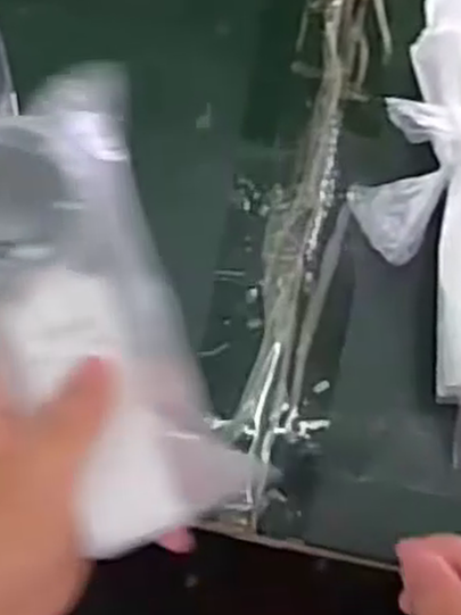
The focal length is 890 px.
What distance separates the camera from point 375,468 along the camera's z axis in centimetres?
48.5

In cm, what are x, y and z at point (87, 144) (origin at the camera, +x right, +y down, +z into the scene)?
(-5.4, -6.0, 33.3)

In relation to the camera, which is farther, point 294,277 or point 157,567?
point 157,567

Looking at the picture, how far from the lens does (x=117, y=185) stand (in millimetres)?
337

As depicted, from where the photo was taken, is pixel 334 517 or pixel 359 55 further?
pixel 359 55

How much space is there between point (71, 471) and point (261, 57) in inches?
11.88

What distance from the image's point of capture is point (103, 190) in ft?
1.09

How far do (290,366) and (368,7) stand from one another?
8.61 inches

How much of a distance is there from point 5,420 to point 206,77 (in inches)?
10.70

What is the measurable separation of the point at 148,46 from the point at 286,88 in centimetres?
8.5

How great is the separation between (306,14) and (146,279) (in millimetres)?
271

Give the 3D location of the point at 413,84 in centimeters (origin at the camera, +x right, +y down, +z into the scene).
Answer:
(10.4, -12.7, 52.2)

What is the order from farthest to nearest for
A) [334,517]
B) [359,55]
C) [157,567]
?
[157,567] → [359,55] → [334,517]

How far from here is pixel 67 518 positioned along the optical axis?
1.105 ft

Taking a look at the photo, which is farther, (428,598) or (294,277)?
(294,277)

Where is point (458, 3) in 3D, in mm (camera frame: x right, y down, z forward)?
(117, -156, 473)

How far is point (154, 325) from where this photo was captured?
34.5 centimetres

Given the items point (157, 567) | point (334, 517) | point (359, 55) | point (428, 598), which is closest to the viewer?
point (428, 598)

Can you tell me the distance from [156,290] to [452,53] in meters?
0.23

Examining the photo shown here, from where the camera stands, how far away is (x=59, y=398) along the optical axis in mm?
335

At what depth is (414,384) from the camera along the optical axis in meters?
0.49

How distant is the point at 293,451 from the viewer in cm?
47.1

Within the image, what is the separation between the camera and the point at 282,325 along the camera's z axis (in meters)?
0.49
